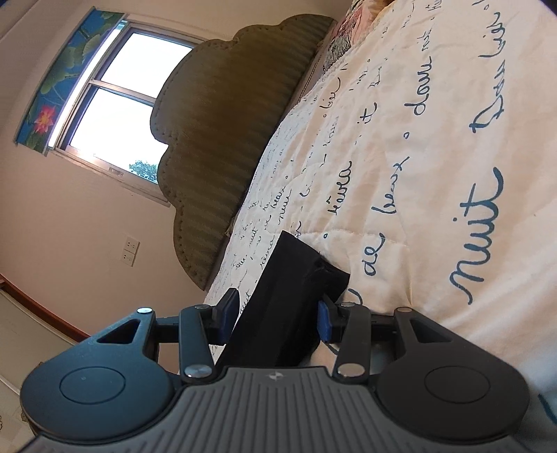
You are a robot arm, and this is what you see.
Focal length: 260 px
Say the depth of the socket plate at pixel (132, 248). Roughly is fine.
1.48 m
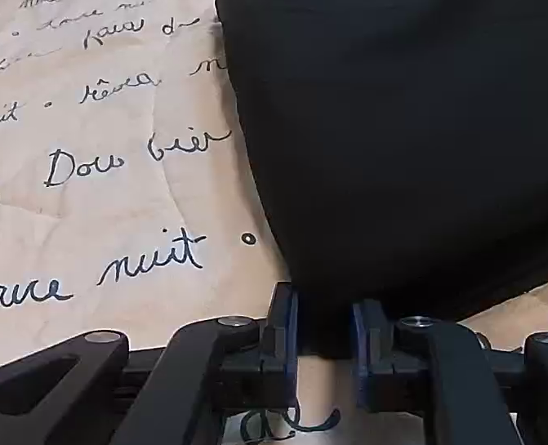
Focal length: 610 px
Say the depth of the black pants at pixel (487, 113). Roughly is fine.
0.18 m
